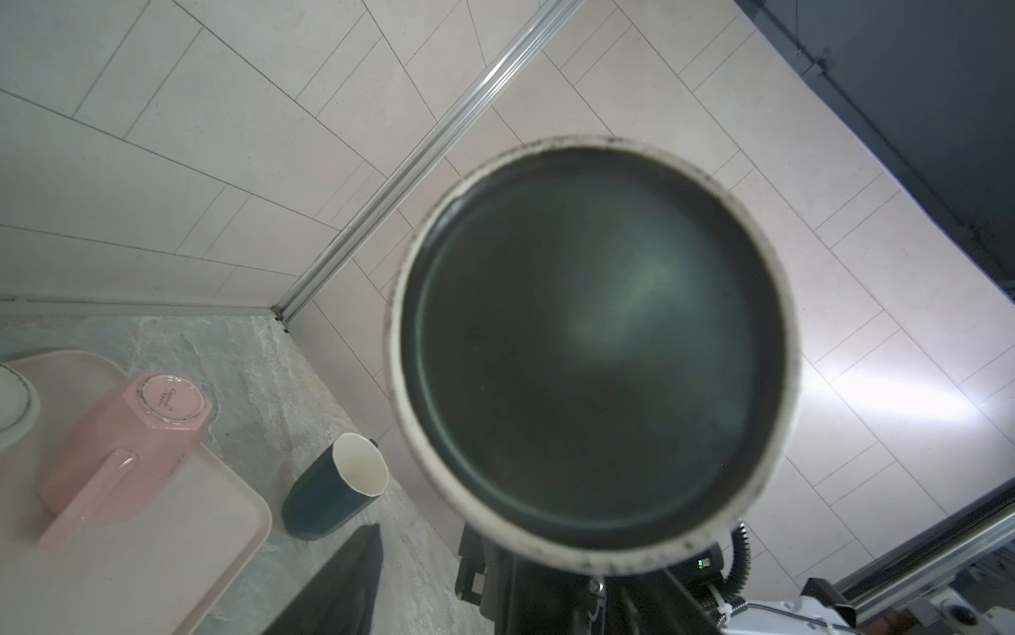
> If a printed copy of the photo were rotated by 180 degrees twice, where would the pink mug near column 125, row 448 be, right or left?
left
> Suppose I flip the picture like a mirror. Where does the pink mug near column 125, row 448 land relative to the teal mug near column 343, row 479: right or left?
right
